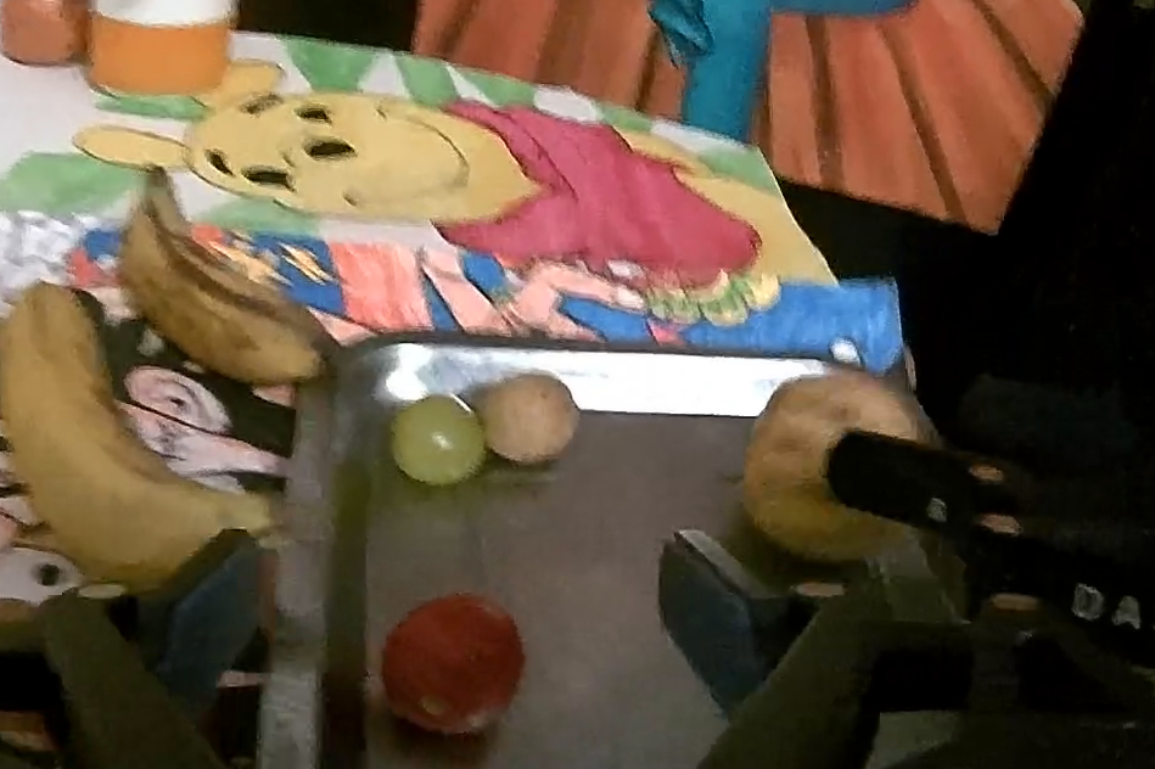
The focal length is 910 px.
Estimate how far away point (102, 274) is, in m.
0.31
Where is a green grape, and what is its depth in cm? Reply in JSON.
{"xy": [441, 442], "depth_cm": 24.7}
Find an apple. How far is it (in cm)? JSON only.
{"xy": [45, 12], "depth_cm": 44.9}
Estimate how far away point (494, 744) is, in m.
0.18
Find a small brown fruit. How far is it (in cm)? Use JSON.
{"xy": [532, 417], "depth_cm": 25.4}
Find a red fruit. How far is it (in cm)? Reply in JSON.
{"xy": [453, 661], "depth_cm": 17.5}
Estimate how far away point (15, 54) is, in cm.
46.4
